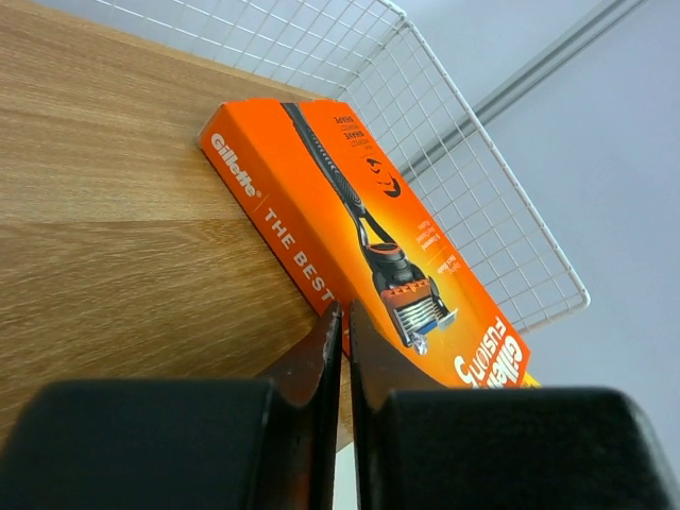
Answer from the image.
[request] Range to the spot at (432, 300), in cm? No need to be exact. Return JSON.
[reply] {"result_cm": 19}
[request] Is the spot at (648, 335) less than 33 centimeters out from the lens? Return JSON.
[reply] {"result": false}
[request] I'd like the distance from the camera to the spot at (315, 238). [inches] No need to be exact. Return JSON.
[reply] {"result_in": 6}
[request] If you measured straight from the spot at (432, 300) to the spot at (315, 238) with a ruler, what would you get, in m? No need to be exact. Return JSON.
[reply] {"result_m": 0.07}
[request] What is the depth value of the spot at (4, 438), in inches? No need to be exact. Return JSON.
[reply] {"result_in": 3}
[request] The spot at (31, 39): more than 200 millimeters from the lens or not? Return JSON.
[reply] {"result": false}
